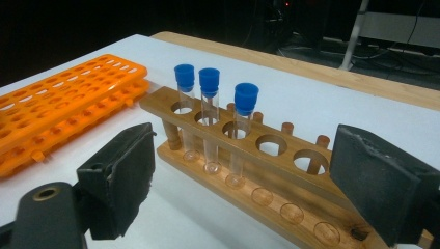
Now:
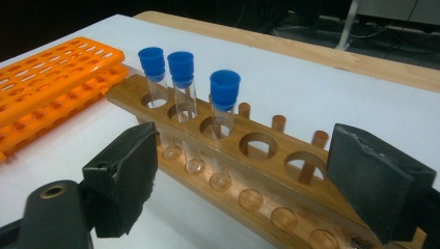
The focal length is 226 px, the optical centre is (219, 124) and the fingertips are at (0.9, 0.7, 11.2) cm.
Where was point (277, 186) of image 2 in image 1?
[287, 175]
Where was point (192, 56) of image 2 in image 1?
[218, 72]
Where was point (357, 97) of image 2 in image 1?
[357, 111]
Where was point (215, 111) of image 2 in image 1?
[236, 116]
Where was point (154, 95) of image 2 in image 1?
[182, 104]
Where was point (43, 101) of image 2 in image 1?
[77, 109]
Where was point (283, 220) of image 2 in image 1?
[291, 214]
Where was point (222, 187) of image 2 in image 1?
[237, 185]
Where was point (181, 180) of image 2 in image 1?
[199, 179]
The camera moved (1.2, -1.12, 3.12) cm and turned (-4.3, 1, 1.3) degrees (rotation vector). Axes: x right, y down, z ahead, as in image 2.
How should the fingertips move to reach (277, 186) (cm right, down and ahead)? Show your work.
In image 1: (287, 175)
Lens distortion: small
With the camera's turn undone = (287, 175) rotated by (4.3, -1, -1.3) degrees = (283, 156)
Parallax in y = 156 - 186 = -30 px
Pixels from centre = 156 - 124 = 32 px
Depth = (focal length * move down - pixels from centre * move ahead) / parallax = (226 * (-1.12) - 32 * 3.12) / (-30) = (-253.12 - 99.84) / (-30) = -352.96 / (-30) = 11.8 cm
Right of the camera = (x - centre x) * depth / focal length = (277 - 219) * 11.8 / 226 = 3.0 cm
Down from the camera = (y - centre y) * depth / focal length = (186 - 124) * 11.8 / 226 = 3.2 cm
From the fingertips = (right, down, depth) - fingertips = (3.0, 3.2, 11.8) - (0.9, 0.7, 11.2) = (2.1, 2.5, 0.6) cm
Between the fingers? no
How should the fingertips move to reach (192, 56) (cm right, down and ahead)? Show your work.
In image 1: (218, 72)
Lens distortion: small
With the camera's turn undone = (218, 72) rotated by (4.3, -1, -1.3) degrees = (213, 54)
Parallax in x = 213 - 192 = 21 px
Pixels from centre = 213 - 219 = -6 px
Depth = (focal length * move right - pixels from centre * move ahead) / parallax = (226 * 1.2 - (-6) * 3.12) / 21 = (271.2 - (-18.72)) / 21 = 289.92 / 21 = 13.8 cm
Right of the camera = (x - centre x) * depth / focal length = (192 - 219) * 13.8 / 226 = -1.6 cm
Down from the camera = (y - centre y) * depth / focal length = (56 - 124) * 13.8 / 226 = -4.2 cm
From the fingertips = (right, down, depth) - fingertips = (-1.6, -4.2, 13.8) - (0.9, 0.7, 11.2) = (-2.5, -4.9, 2.6) cm
Between the fingers? no
